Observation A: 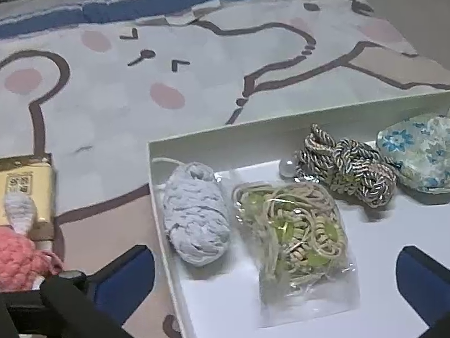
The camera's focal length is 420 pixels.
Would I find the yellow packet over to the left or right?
Left

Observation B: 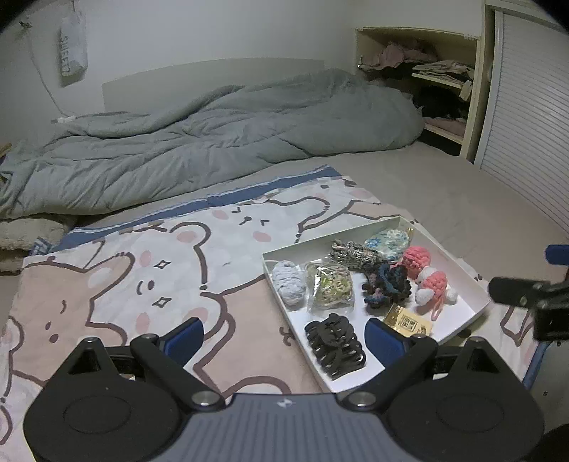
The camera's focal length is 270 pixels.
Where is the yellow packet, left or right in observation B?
Right

